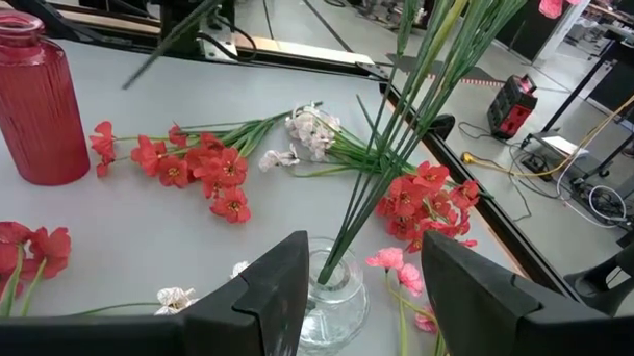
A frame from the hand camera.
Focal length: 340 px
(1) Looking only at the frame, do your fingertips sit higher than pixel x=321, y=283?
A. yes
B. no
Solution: A.
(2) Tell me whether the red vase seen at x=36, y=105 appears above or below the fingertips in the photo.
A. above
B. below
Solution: A.
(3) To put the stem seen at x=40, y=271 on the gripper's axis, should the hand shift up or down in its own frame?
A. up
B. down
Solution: B.
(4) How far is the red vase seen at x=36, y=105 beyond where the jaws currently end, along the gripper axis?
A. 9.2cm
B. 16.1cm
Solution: B.
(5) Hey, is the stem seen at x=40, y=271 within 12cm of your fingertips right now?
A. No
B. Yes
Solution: A.
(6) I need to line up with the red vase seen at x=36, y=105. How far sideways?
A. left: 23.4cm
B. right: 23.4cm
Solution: A.
